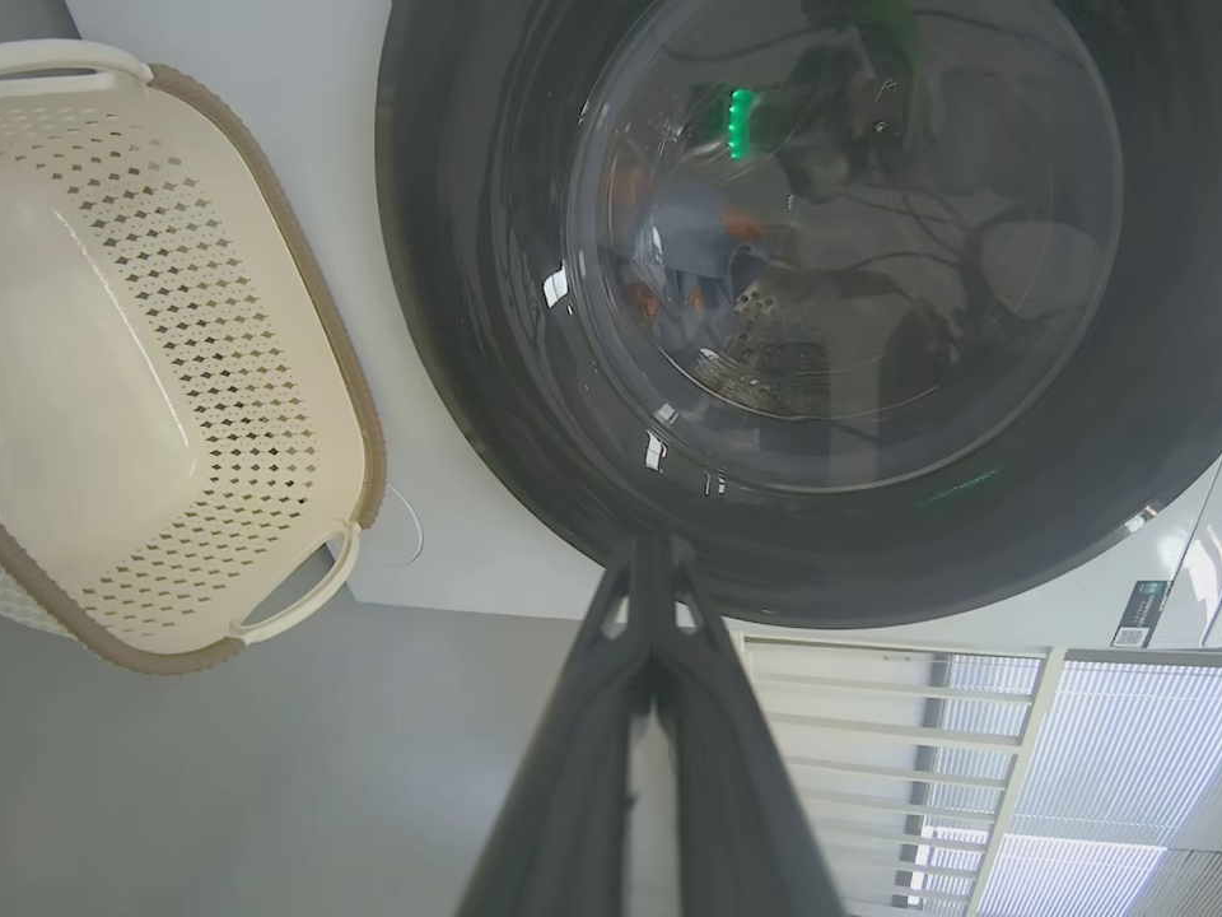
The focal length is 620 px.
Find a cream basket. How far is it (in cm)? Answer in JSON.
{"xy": [116, 428], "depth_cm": 39.1}
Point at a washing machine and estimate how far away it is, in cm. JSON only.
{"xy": [914, 294], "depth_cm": 34.8}
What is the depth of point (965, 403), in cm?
35.1
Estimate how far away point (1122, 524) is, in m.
0.33
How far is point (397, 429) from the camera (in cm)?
44.7
